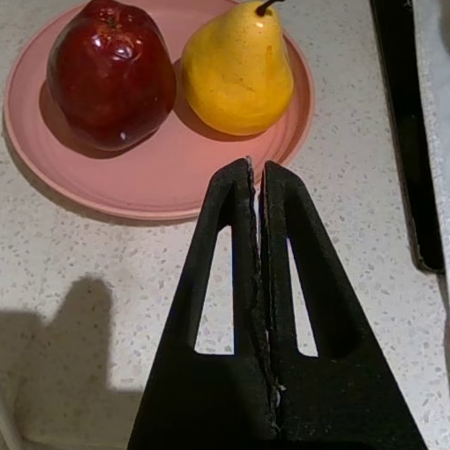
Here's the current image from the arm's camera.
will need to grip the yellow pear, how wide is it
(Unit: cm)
approx. 6.4 cm
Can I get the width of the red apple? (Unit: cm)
approx. 7.0 cm
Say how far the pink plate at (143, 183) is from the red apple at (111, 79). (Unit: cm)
approx. 7.1 cm
